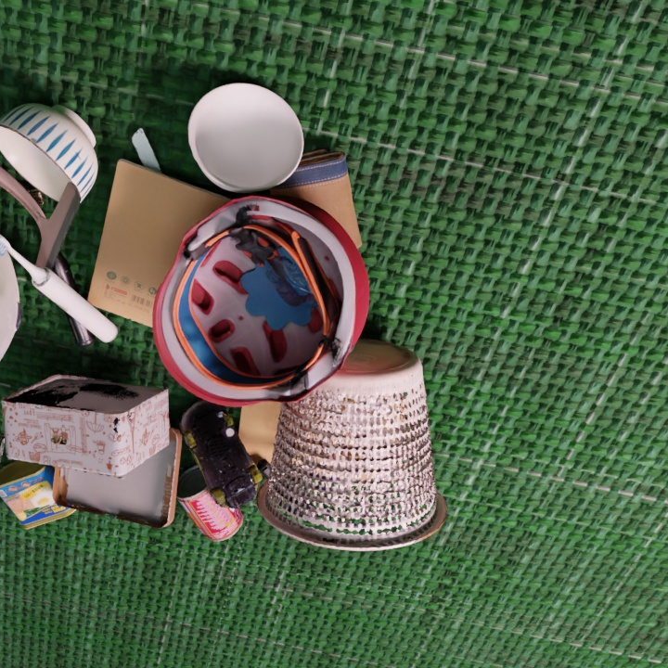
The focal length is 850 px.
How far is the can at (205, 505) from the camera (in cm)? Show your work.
Opposite edges: (180, 474), (236, 532)
Actual size parallel to the image plane ≈ 11.2 cm
Size in pixels = √((236 − 180)² + (532 − 474)²) = 81 px
Distance from the camera = focal length × actual size ÷ size in pixels = 850 × 11.2 ÷ 81 = 117.5 cm
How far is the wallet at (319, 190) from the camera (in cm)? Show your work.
Opposite edges: (270, 190), (360, 245)
Actual size parallel to the image plane ≈ 11.5 cm
Size in pixels = √((360 − 270)² + (245 − 190)²) = 105 px
Distance from the camera = focal length × actual size ÷ size in pixels = 850 × 11.5 ÷ 105 = 93.1 cm
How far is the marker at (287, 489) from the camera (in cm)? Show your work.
Opposite edges: (290, 460), (290, 519)
Actual size parallel to the image plane ≈ 8.2 cm
Size in pixels = 519 − 460 = 59 px
Distance from the camera = focal length × actual size ÷ size in pixels = 850 × 8.2 ÷ 59 = 118.1 cm
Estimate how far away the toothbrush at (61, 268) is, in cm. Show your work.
Opposite edges: (67, 183), (84, 346)
Actual size parallel to the image plane ≈ 19.7 cm
Size in pixels = √((84 − 67)² + (346 − 183)²) = 164 px
Distance from the camera = focal length × actual size ÷ size in pixels = 850 × 19.7 ÷ 164 = 102.1 cm
